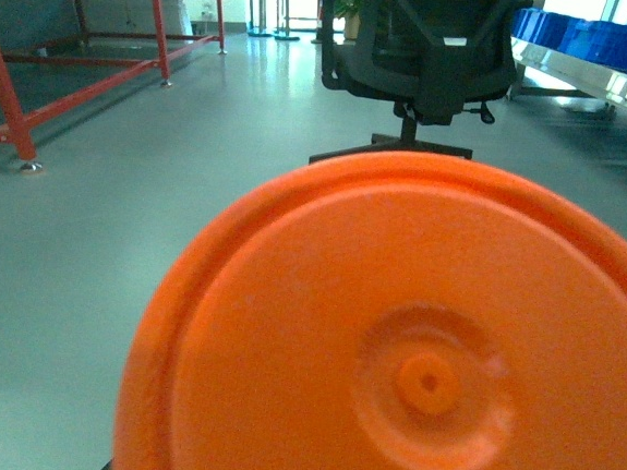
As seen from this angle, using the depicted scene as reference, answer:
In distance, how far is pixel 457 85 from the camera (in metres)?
1.124

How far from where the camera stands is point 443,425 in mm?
74

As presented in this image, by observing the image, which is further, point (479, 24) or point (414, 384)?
point (479, 24)

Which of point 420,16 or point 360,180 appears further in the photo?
point 420,16

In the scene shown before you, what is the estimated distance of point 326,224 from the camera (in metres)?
0.080

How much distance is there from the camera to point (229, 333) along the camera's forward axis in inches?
2.99

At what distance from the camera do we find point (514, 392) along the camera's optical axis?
0.075 metres

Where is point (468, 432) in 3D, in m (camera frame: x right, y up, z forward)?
(0.026, -0.034, 0.074)

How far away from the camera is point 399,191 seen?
8.2 centimetres

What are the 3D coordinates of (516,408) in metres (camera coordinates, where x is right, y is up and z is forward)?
(0.035, -0.030, 0.075)

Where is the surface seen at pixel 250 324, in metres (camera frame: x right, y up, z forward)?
(-0.011, -0.016, 0.076)

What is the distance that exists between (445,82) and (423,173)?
114.8cm

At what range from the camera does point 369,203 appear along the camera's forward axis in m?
0.081

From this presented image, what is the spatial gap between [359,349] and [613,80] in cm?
192.0

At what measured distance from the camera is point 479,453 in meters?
0.073

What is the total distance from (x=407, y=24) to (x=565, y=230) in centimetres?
115.2

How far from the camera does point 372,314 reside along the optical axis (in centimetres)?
7.8

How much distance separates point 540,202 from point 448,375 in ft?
0.118

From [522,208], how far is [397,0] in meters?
1.158

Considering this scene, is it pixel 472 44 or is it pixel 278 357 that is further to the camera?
pixel 472 44

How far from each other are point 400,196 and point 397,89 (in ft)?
3.827
